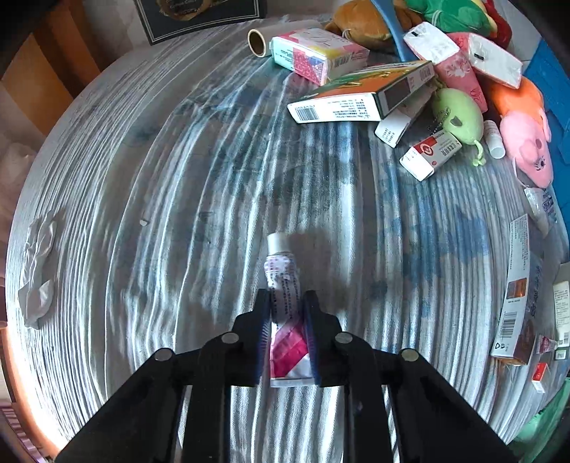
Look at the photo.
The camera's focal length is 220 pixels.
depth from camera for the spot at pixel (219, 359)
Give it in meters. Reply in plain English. The depth of the spot at pixel (219, 359) is 0.065 meters.
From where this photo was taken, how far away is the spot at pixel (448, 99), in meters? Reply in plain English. The range from the camera to the spot at pixel (448, 99) is 0.133 meters.
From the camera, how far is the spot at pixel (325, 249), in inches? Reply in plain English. From the viewpoint of this photo, the spot at pixel (325, 249) is 5.5 inches away.
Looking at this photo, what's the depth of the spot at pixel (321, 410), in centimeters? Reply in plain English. Along the camera's viewing axis, the spot at pixel (321, 410) is 10.9 centimeters out.
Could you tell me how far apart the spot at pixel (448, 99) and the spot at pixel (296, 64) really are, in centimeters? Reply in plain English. The straight-line distance between the spot at pixel (448, 99) and the spot at pixel (296, 64) is 16.3 centimeters.
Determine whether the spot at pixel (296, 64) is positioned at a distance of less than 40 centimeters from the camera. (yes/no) Yes.
